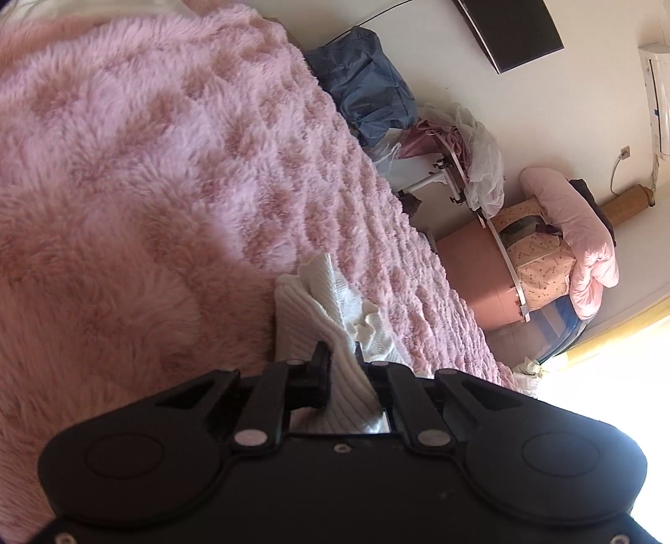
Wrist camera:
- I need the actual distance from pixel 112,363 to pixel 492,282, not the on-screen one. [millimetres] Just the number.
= 1551
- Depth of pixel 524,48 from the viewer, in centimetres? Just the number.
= 98.7
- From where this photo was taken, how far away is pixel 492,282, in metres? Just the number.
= 1.418
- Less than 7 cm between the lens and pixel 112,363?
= No
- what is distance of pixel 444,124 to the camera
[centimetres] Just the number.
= 126.4
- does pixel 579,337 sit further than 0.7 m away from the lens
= Yes
